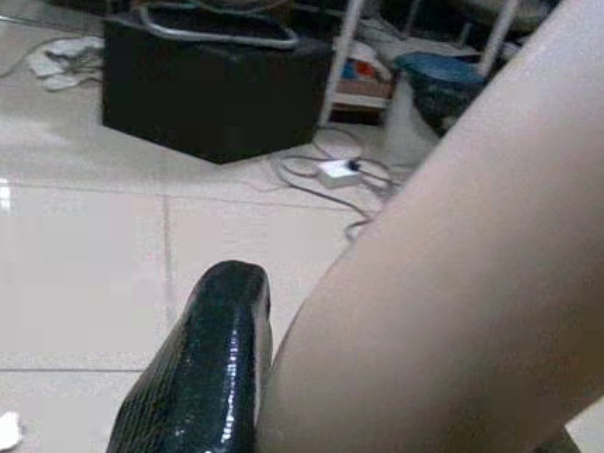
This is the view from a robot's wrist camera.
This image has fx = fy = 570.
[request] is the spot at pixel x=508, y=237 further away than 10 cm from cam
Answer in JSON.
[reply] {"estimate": false}
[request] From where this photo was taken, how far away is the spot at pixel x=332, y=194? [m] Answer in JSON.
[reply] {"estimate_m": 1.337}
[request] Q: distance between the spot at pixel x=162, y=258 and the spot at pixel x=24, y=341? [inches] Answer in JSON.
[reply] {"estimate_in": 11.1}
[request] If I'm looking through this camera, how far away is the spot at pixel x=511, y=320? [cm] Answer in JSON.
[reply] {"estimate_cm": 6.4}
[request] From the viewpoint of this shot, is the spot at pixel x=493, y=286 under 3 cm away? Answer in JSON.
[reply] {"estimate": false}
